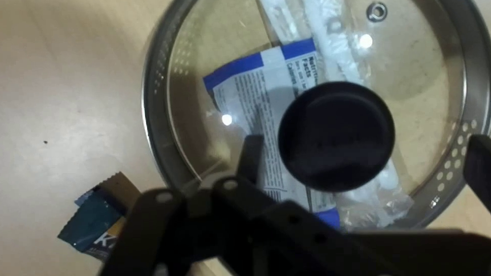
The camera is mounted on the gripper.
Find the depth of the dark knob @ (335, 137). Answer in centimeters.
16.9 centimeters.
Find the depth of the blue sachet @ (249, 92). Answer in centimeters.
22.4 centimeters.
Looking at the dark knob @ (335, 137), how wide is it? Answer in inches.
2.1 inches.
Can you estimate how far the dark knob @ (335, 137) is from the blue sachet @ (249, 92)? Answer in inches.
3.0 inches.
